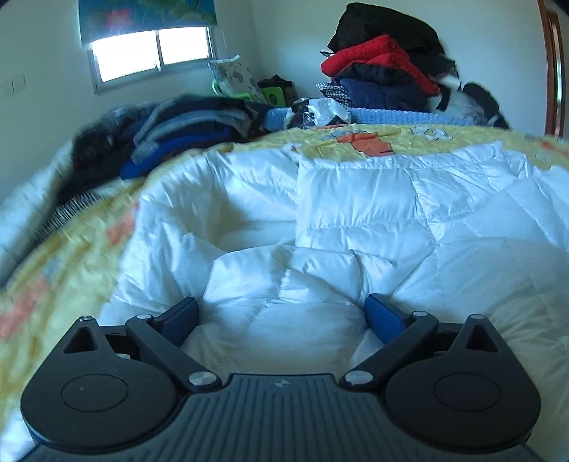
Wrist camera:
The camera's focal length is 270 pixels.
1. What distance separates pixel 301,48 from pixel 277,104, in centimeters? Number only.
66.6
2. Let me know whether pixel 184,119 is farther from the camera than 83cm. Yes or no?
No.
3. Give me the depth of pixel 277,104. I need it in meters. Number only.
2.057
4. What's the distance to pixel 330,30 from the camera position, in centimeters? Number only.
175.7
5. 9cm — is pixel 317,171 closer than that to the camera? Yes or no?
No.
